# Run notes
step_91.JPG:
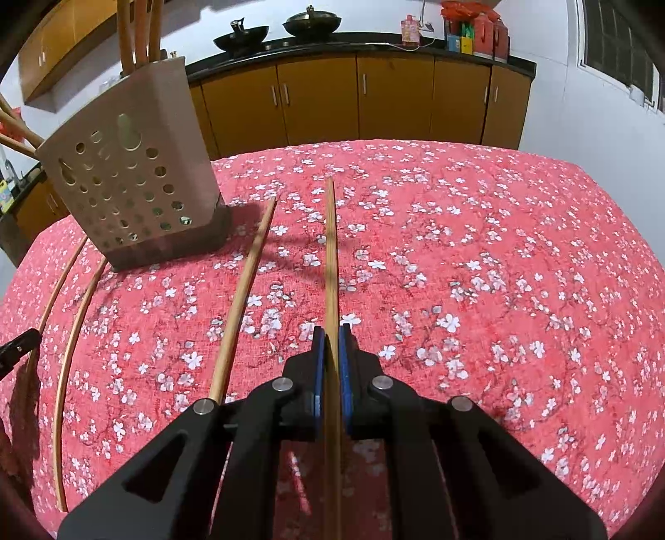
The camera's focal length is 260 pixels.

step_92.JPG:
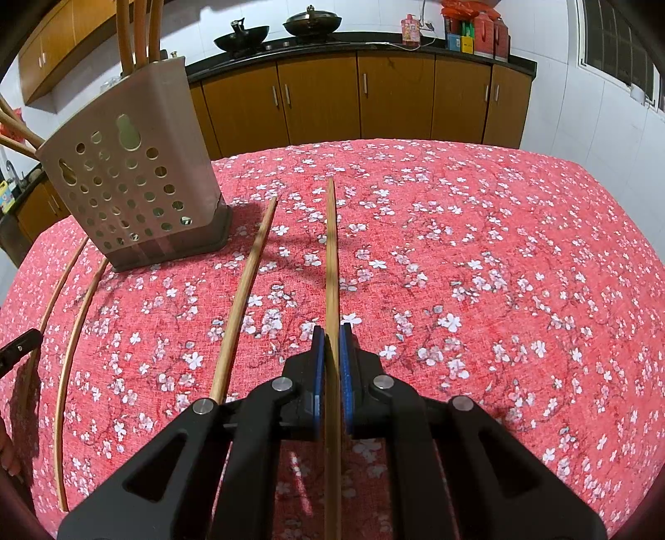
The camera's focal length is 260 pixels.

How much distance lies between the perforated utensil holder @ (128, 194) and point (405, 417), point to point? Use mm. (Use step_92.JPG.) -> 198
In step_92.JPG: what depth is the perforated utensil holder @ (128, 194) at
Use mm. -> 130
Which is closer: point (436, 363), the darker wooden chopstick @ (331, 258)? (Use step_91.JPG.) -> point (436, 363)
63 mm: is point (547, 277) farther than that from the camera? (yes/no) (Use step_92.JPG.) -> Yes
